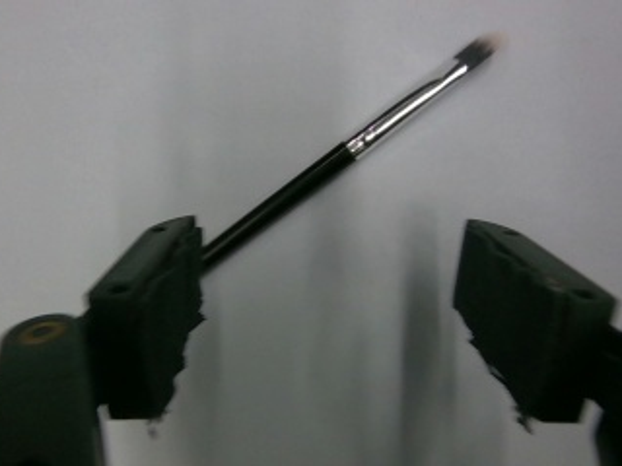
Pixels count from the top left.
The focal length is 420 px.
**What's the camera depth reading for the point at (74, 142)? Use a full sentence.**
The depth of the point at (74, 142) is 16.3 centimeters.

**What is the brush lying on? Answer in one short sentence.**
The brush is lying on a plain pale grey surface.

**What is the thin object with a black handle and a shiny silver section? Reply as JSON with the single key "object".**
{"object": "brush"}

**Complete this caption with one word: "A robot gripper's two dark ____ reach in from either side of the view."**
fingers

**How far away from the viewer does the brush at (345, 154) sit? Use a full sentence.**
The depth of the brush at (345, 154) is 13.8 centimeters.

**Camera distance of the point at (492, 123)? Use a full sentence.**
From the viewpoint of this photo, the point at (492, 123) is 13.0 centimeters away.

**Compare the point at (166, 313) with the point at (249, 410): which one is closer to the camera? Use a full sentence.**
Of the point at (166, 313) and the point at (249, 410), the lower depth value goes to the point at (166, 313).

